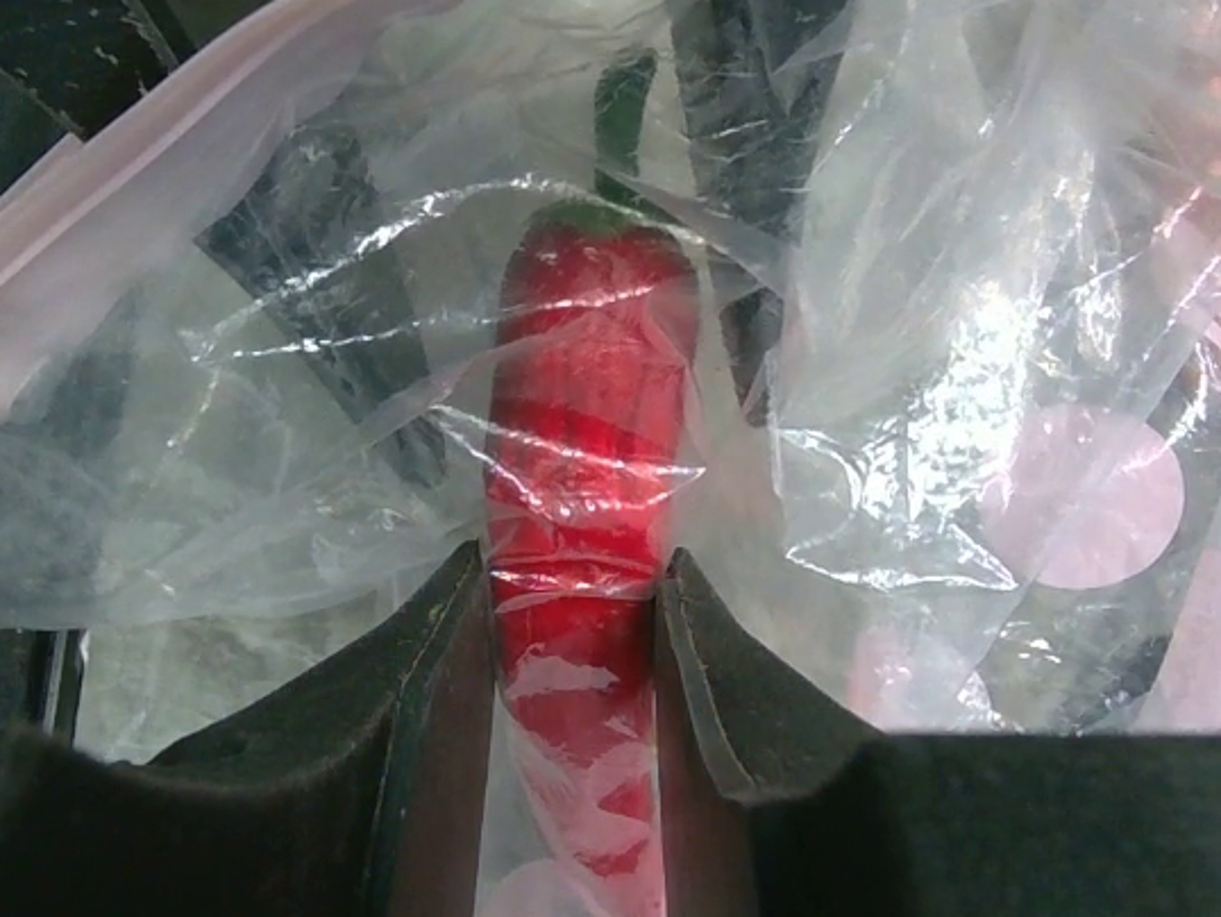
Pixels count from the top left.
Estimate the distance between the camera and the red pepper at (598,291). In inches, please. Format: JSON
=> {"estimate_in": 4.5}
For the red pepper at (598,291), is its width over 1.3 inches? Format: JSON
=> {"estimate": false}
